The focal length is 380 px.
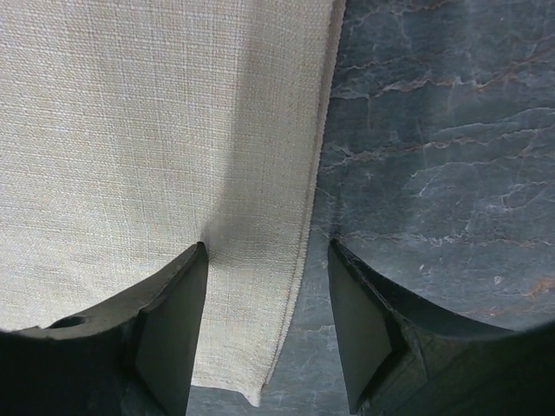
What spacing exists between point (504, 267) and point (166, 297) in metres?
0.134

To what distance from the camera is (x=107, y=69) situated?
0.375ft

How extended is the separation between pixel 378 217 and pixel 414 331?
79mm

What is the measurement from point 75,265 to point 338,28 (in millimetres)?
144

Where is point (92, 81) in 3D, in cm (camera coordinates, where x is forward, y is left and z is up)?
(11.6, 5.8, 4.0)

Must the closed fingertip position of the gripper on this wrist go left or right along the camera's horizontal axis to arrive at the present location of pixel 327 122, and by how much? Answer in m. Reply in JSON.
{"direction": "right", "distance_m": 0.020}

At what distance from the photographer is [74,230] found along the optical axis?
0.152m

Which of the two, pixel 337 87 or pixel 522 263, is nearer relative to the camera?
pixel 337 87

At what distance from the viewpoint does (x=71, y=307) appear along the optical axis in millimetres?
180

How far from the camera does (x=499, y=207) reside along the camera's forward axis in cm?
13.6

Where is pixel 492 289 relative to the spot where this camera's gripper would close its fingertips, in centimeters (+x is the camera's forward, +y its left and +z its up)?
(1.0, -9.5, -1.7)

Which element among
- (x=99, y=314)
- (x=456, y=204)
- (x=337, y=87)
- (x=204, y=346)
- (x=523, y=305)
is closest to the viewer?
(x=99, y=314)

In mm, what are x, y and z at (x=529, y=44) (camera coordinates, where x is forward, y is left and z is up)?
(105, -70, 45)

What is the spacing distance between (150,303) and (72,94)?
0.253 feet

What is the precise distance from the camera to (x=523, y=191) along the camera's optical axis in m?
0.132

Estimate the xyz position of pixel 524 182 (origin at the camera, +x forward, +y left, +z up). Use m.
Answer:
(0.130, -0.085, 0.009)

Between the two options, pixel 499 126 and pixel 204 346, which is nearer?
pixel 499 126

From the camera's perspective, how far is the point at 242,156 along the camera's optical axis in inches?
5.09

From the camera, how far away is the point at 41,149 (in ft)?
0.431

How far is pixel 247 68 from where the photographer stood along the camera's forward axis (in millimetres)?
112

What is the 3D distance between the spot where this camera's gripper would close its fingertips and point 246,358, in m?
0.079

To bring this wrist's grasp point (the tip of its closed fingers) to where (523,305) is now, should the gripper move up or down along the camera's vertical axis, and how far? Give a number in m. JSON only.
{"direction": "down", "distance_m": 0.025}

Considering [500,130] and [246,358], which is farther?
[246,358]

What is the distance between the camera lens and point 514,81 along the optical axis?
111mm

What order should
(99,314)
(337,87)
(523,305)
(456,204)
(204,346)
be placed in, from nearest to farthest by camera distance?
1. (99,314)
2. (337,87)
3. (456,204)
4. (523,305)
5. (204,346)

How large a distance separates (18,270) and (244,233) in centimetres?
10.8

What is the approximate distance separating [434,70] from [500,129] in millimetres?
31
